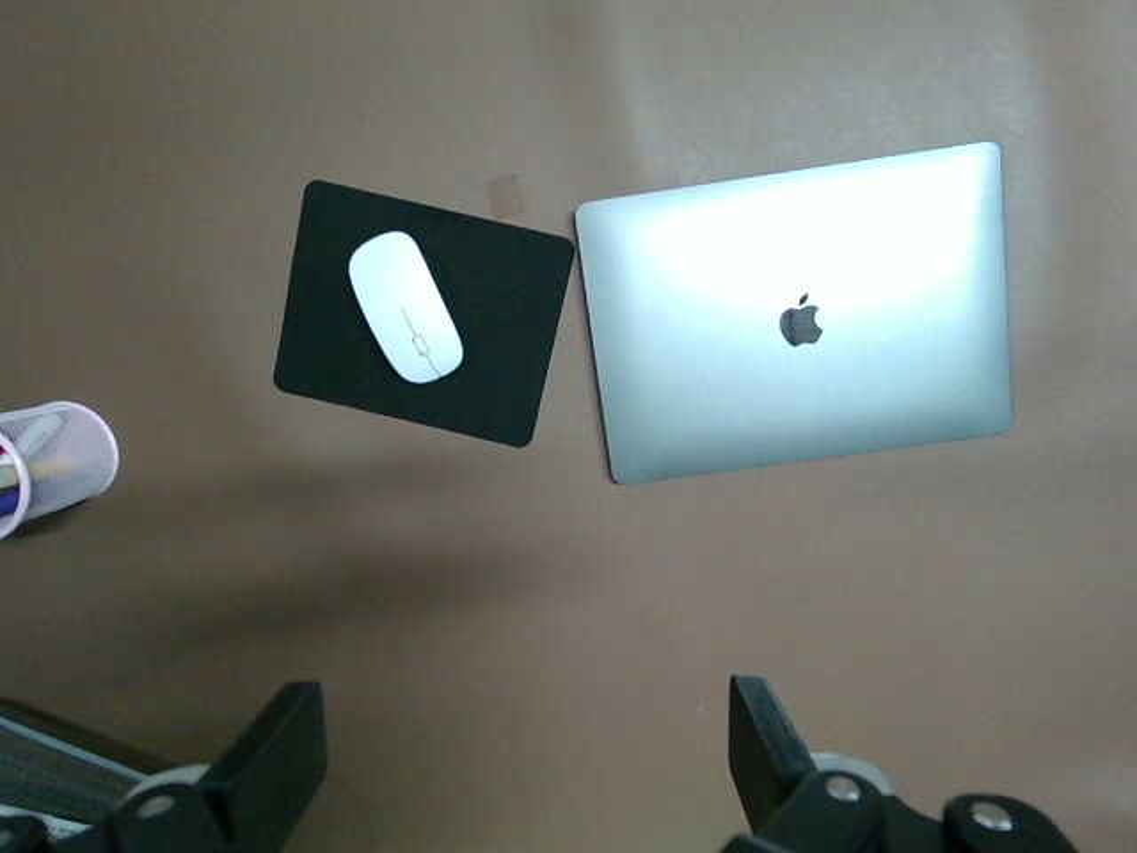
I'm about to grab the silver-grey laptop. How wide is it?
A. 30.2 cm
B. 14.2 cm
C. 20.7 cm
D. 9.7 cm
C
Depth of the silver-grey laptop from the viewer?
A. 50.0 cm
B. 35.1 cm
A
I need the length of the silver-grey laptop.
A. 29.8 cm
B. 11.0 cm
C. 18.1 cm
A
